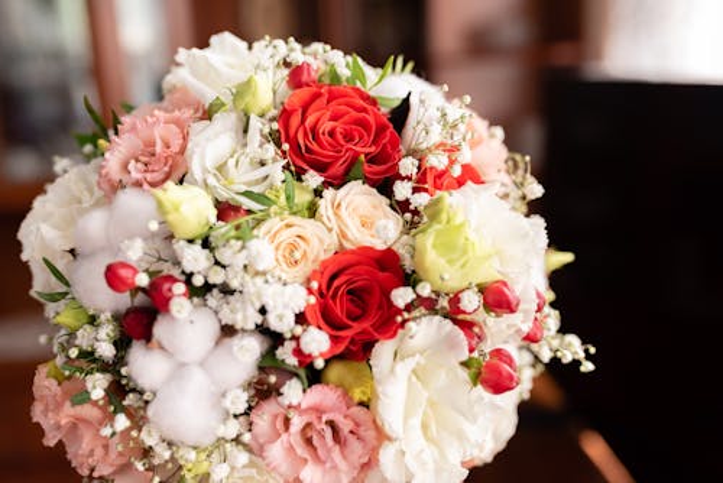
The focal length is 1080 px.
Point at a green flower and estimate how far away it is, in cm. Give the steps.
Pixel: (451, 250)
Endpoints: (425, 207), (472, 285)
Span in the image = sqrt((472 - 425)^2 + (285 - 207)^2) = 91 px
Real span: about 3.8 cm
Distance = focal length * real span / span in the image = 1080 * 3.8 / 91 = 45.1 cm
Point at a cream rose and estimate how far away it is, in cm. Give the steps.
Pixel: (359, 216)
Endpoints: (321, 198), (399, 234)
Span in the image = sqrt((399 - 321)^2 + (234 - 198)^2) = 86 px
Real span: about 3.7 cm
Distance = focal length * real span / span in the image = 1080 * 3.7 / 86 = 46.5 cm
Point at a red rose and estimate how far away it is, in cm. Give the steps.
Pixel: (339, 133)
Endpoints: (282, 109), (398, 159)
Span in the image = sqrt((398 - 282)^2 + (159 - 109)^2) = 126 px
Real span: about 5.6 cm
Distance = focal length * real span / span in the image = 1080 * 5.6 / 126 = 48.0 cm
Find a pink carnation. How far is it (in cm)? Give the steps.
Pixel: (80, 428)
Endpoints: (33, 381), (132, 480)
Span in the image = sqrt((132 - 33)^2 + (480 - 381)^2) = 140 px
Real span: about 6.3 cm
Distance = focal length * real span / span in the image = 1080 * 6.3 / 140 = 48.6 cm
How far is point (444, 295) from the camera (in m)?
0.466
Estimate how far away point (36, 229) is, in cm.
51.0
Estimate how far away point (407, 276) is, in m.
0.473
